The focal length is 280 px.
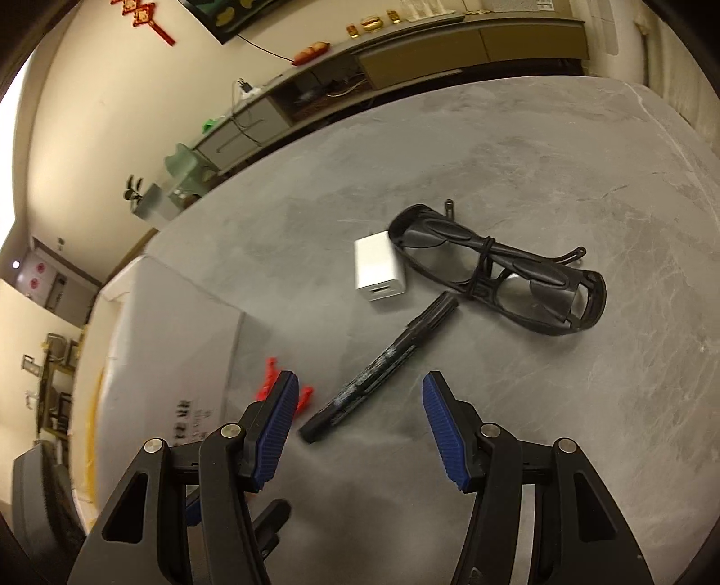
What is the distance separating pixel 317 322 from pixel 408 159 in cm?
18.9

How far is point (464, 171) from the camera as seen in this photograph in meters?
0.216

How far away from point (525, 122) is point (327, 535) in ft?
1.346

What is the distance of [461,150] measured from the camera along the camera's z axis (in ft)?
0.752

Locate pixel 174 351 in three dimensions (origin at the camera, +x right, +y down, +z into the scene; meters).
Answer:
(-0.155, 0.038, 0.192)

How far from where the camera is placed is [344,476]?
0.156 metres

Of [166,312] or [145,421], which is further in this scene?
[166,312]

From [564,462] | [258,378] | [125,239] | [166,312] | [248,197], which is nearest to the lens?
[564,462]

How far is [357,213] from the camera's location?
0.252m

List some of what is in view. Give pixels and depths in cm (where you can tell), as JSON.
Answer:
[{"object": "marker", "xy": [383, 367], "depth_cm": 16.4}, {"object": "long sideboard", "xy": [405, 54]}, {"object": "charger", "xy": [378, 270], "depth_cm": 18.5}]

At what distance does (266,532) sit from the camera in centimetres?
10.7

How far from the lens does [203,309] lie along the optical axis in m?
0.225

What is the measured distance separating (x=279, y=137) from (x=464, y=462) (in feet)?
5.409

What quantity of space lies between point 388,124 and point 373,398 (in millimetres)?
326

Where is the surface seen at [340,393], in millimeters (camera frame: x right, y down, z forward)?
(-12, 55, 169)

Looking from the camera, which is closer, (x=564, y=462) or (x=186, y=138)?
(x=564, y=462)

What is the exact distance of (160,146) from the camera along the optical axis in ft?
4.907

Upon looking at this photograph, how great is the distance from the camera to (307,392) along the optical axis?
0.629 ft
